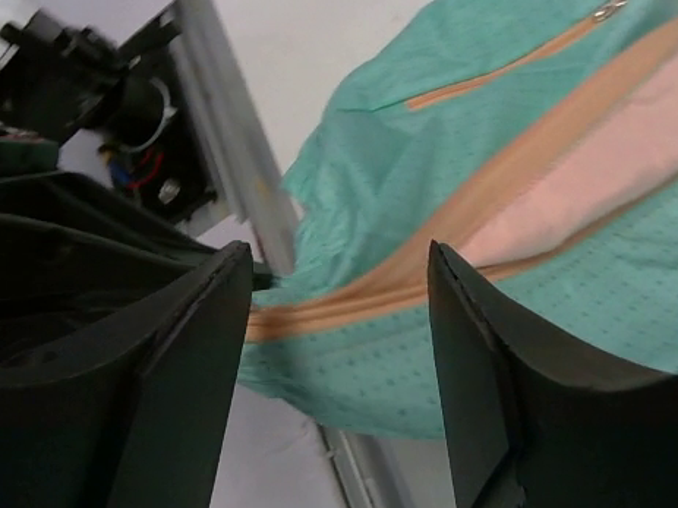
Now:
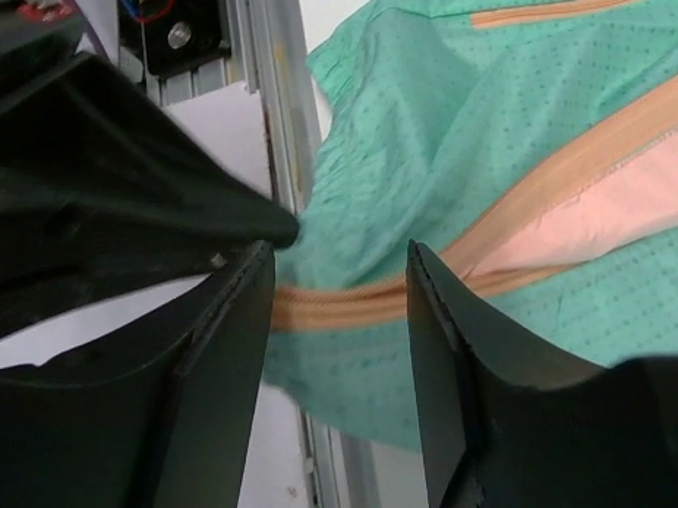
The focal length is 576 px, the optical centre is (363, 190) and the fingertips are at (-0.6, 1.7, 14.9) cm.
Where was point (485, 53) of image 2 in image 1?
[425, 124]
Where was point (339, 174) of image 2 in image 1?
[314, 244]
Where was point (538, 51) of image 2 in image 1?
[469, 109]
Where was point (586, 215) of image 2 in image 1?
[538, 209]
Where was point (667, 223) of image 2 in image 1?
[610, 204]
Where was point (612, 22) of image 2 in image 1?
[521, 73]
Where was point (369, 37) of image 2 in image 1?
[319, 134]
